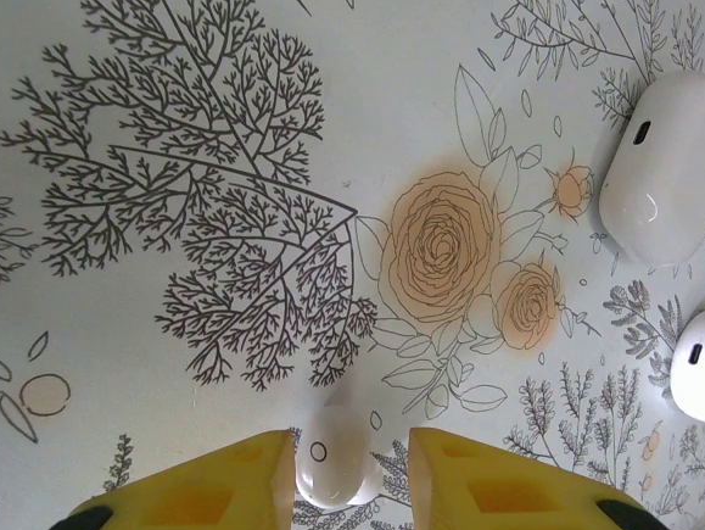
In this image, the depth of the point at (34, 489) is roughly 79 millimeters.
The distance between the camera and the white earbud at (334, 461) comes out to 100 millimeters.
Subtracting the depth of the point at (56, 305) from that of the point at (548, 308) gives 74 millimeters.
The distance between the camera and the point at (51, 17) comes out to 71 millimeters.
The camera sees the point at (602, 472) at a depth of 188 millimeters.
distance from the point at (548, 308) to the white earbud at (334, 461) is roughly 88 millimeters
